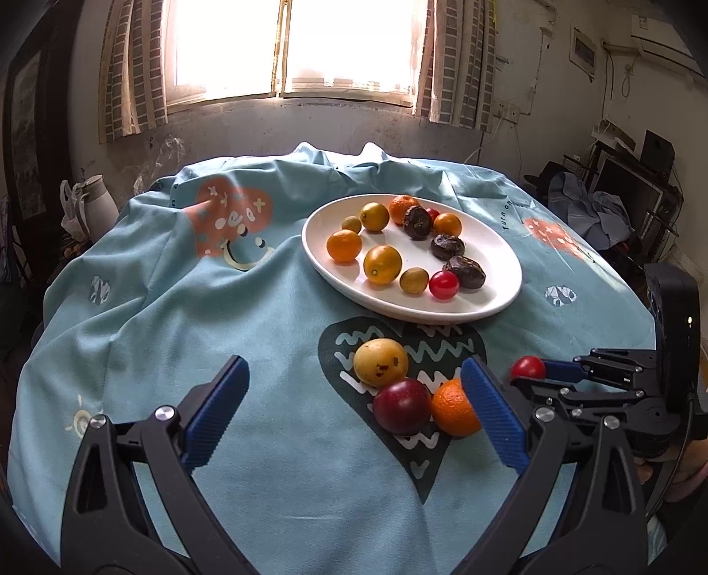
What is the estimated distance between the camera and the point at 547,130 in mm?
1007

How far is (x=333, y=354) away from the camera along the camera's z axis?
8.18 inches

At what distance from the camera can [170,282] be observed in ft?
0.751

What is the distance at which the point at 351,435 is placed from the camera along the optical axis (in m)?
0.162

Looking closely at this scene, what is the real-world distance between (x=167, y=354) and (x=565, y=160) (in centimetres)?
174.4

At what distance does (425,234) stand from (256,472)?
0.317 m

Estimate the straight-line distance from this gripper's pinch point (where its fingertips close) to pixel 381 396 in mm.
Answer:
50

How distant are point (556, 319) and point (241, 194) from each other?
1.364 feet

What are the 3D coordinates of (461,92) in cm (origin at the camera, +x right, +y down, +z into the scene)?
(38.8, -68.2, 75.5)

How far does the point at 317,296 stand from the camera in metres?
0.260

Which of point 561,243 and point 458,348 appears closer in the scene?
point 458,348

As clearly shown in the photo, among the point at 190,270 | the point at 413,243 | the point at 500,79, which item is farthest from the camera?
the point at 500,79

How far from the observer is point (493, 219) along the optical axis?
43.0 centimetres

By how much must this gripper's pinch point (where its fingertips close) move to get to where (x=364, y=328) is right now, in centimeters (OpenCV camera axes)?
(0.9, 0.6, 10.1)

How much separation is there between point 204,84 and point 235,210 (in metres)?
0.936

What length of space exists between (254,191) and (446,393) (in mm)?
330

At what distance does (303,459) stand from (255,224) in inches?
10.76

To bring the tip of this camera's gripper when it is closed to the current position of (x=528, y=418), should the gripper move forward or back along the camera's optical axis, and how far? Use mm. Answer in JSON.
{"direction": "back", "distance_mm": 65}

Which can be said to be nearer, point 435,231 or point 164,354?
point 164,354

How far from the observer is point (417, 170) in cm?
45.0

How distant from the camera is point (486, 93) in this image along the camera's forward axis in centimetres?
77.9

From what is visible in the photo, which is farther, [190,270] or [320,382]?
[190,270]

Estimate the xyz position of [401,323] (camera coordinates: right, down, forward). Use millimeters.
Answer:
(42, 37, 235)

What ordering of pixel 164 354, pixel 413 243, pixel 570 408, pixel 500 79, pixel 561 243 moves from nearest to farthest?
1. pixel 570 408
2. pixel 164 354
3. pixel 413 243
4. pixel 561 243
5. pixel 500 79

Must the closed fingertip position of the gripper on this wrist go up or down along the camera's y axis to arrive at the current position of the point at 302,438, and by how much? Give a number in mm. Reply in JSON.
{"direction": "down", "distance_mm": 69}

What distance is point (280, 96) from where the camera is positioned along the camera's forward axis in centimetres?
82.7

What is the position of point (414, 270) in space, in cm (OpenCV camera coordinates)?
(5.7, -1.0, 25.5)
